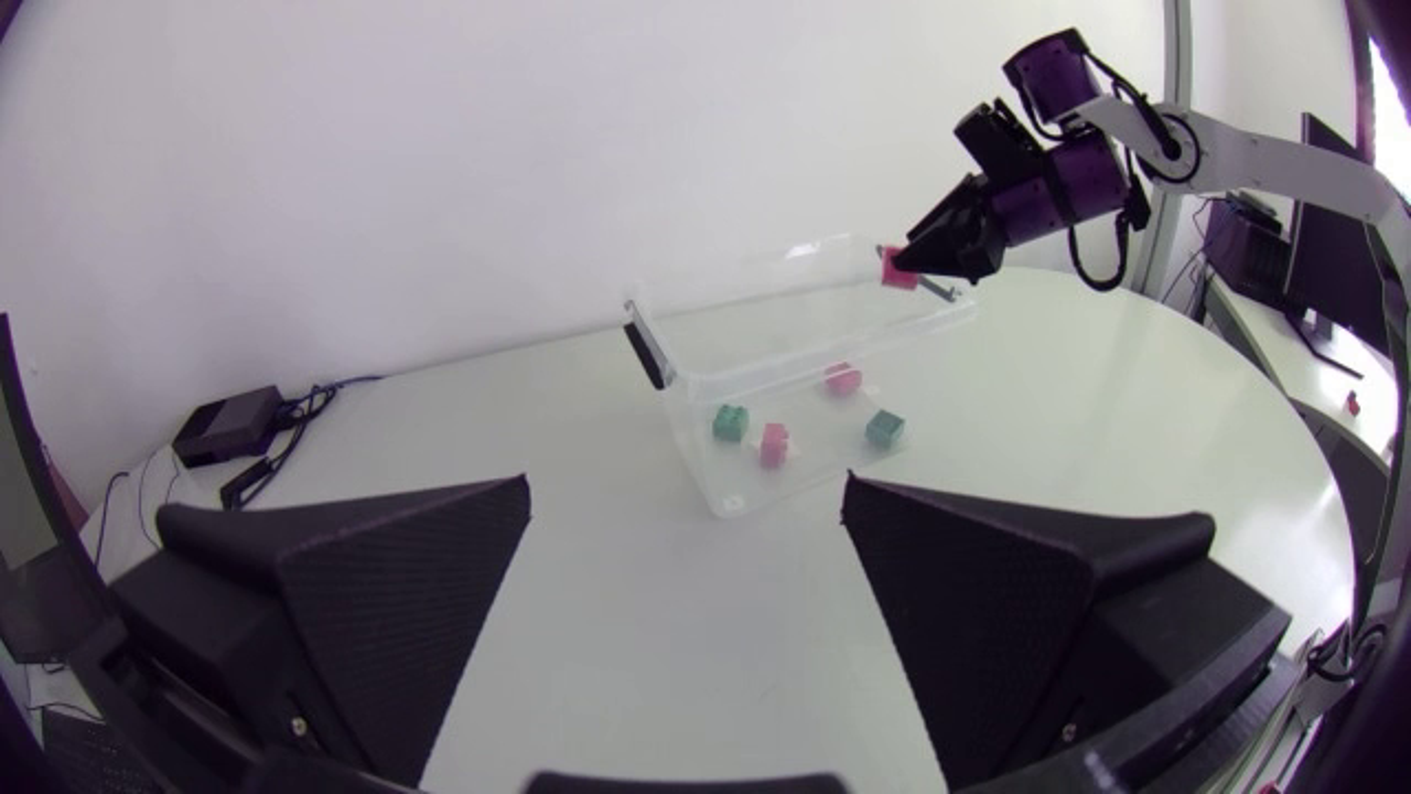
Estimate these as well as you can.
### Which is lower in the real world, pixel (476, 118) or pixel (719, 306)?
Pixel (719, 306)

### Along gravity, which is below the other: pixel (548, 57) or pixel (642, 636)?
Pixel (642, 636)

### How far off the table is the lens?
About 0.367 m

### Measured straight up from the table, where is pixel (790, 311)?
About 0.107 m

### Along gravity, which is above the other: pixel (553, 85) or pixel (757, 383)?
Pixel (553, 85)

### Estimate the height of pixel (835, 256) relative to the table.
About 0.157 m

